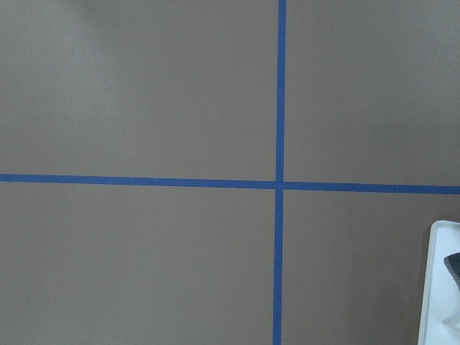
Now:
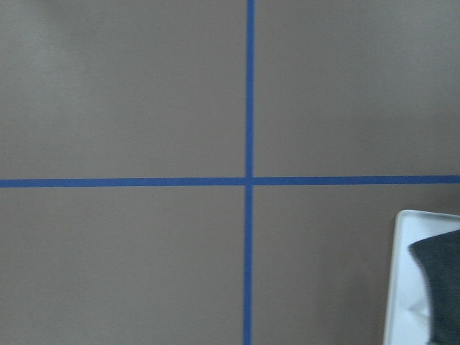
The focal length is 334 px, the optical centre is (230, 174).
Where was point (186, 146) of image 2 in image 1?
[217, 148]
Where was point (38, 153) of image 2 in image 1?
[72, 151]
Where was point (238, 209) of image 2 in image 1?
[268, 213]
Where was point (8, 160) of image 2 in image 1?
[43, 158]
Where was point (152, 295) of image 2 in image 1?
[180, 296]
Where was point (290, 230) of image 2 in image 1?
[320, 236]
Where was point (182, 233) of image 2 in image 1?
[211, 236]
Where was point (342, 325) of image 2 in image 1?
[372, 336]
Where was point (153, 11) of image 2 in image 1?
[187, 14]
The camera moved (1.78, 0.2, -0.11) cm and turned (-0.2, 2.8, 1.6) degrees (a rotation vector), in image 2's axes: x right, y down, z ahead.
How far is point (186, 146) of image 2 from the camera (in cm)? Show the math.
Match in image 1: (217, 148)
Lens distortion: small
Corrected for the turn = (217, 148) rotated by (0.2, -2.8, -1.6) degrees = (200, 147)
Disparity in x = 200 - 186 = 14 px
Pixels from centre = 200 - 230 = -30 px
Depth = (focal length * move right - pixels from centre * move ahead) / disparity = (334 * 1.78 - (-30) * (-0.11)) / 14 = (594.52 - 3.3) / 14 = 591.22 / 14 = 42.2 cm
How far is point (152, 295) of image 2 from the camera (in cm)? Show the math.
Match in image 1: (180, 296)
Lens distortion: small
Corrected for the turn = (180, 296) rotated by (0.2, -2.8, -1.6) degrees = (167, 297)
Disparity in x = 167 - 152 = 15 px
Pixels from centre = 167 - 230 = -63 px
Depth = (focal length * move right - pixels from centre * move ahead) / disparity = (334 * 1.78 - (-63) * (-0.11)) / 15 = (594.52 - 6.93) / 15 = 587.59 / 15 = 39.2 cm
